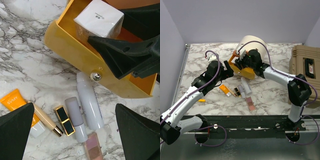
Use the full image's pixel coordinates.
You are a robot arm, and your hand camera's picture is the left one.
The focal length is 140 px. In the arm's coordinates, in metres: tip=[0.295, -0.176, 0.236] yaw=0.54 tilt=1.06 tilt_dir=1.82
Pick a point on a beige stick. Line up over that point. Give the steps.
Beige stick: pixel (46, 122)
Going straight down, the gripper lands at: (36, 105)
Error right in the image ≈ 0.022 m
Error up in the image ≈ -0.039 m
Image right, in the arm's axes = (cos(yaw), sin(yaw)) = (cos(0.54), sin(0.54)) = (0.858, 0.514)
Image up, in the arm's axes = (-sin(yaw), cos(yaw)) = (-0.514, 0.858)
Move = error right × image right + error up × image up = 0.022 × (0.858, 0.514) + (-0.039) × (-0.514, 0.858) = (0.039, -0.022) m
Target = tip + move = (0.295, -0.176) + (0.039, -0.022) = (0.334, -0.198) m
Distance to move = √(0.039² + (-0.022)²) = 0.045 m
Lined up already (within 0.02 m)? 0.045 ≥ 0.02, so no
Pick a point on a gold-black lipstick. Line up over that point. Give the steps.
Gold-black lipstick: pixel (64, 120)
Going straight down, the gripper lands at: (36, 105)
Error right in the image ≈ 0.063 m
Error up in the image ≈ -0.034 m
Image right, in the arm's axes = (cos(yaw), sin(yaw)) = (cos(0.54), sin(0.54)) = (0.858, 0.514)
Image up, in the arm's axes = (-sin(yaw), cos(yaw)) = (-0.514, 0.858)
Move = error right × image right + error up × image up = 0.063 × (0.858, 0.514) + (-0.034) × (-0.514, 0.858) = (0.072, 0.003) m
Target = tip + move = (0.295, -0.176) + (0.072, 0.003) = (0.367, -0.173) m
Distance to move = √(0.072² + 0.003²) = 0.072 m
Lined up already (within 0.02 m)? 0.072 ≥ 0.02, so no
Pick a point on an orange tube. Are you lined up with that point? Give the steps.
Orange tube: pixel (15, 103)
Going straight down, the gripper lands at: (36, 105)
Error right in the image ≈ -0.049 m
Error up in the image ≈ 0.006 m
Image right, in the arm's axes = (cos(yaw), sin(yaw)) = (cos(0.54), sin(0.54)) = (0.858, 0.514)
Image up, in the arm's axes = (-sin(yaw), cos(yaw)) = (-0.514, 0.858)
Move = error right × image right + error up × image up = -0.049 × (0.858, 0.514) + 0.006 × (-0.514, 0.858) = (-0.045, -0.020) m
Target = tip + move = (0.295, -0.176) + (-0.045, -0.020) = (0.250, -0.196) m
Distance to move = √((-0.045)² + (-0.020)²) = 0.049 m
Lined up (within 0.02 m)? 0.049 ≥ 0.02, so no
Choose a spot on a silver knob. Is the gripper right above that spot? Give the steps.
Silver knob: pixel (95, 76)
Going straight down, the gripper lands at: (36, 105)
Error right in the image ≈ 0.078 m
Error up in the image ≈ 0.054 m
Image right, in the arm's axes = (cos(yaw), sin(yaw)) = (cos(0.54), sin(0.54)) = (0.858, 0.514)
Image up, in the arm's axes = (-sin(yaw), cos(yaw)) = (-0.514, 0.858)
Move = error right × image right + error up × image up = 0.078 × (0.858, 0.514) + 0.054 × (-0.514, 0.858) = (0.039, 0.086) m
Target = tip + move = (0.295, -0.176) + (0.039, 0.086) = (0.334, -0.090) m
Distance to move = √(0.039² + 0.086²) = 0.094 m
Lined up (within 0.02 m)? 0.094 ≥ 0.02, so no
